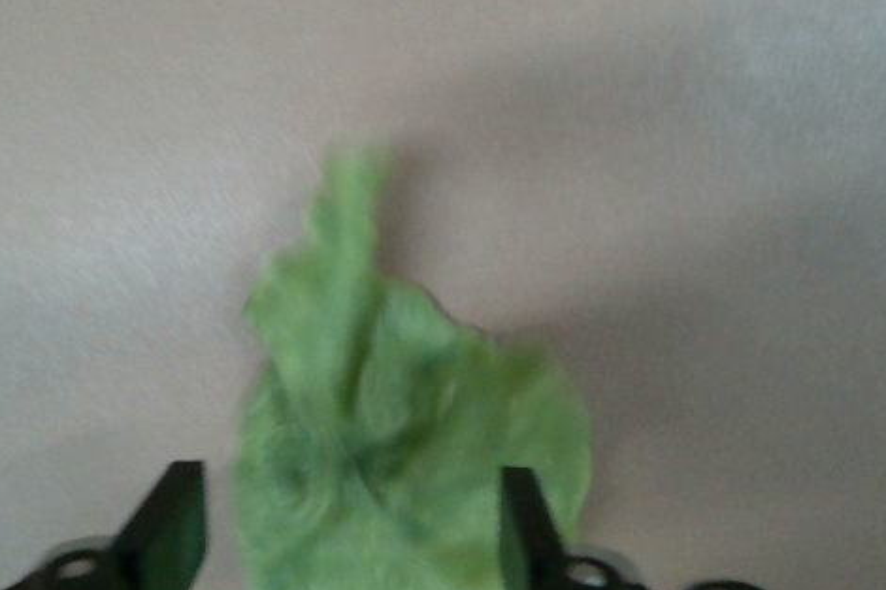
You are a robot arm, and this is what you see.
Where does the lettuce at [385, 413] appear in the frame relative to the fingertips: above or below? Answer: above
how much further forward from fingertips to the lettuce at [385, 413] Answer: 3.7 centimeters
